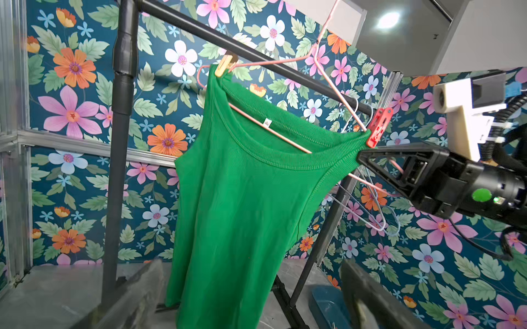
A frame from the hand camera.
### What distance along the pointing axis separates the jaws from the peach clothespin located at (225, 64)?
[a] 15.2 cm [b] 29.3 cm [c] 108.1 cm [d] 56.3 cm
b

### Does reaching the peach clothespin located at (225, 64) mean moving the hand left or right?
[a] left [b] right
a

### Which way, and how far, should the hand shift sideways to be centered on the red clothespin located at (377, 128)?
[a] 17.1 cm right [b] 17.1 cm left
a

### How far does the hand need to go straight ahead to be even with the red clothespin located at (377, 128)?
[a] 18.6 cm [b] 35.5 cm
a

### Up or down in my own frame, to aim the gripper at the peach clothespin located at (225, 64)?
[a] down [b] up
b

